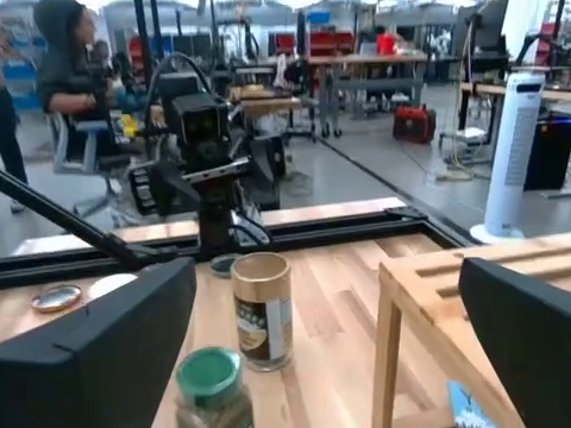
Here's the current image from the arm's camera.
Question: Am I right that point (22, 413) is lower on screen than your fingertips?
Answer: Yep

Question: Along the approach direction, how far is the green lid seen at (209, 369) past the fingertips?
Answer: 11 cm

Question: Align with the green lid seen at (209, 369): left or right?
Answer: Left

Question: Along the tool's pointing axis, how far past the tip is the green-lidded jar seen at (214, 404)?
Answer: 10 cm

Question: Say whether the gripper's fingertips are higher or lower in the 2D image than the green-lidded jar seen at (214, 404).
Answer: Higher

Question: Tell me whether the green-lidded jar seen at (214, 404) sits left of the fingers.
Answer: Yep

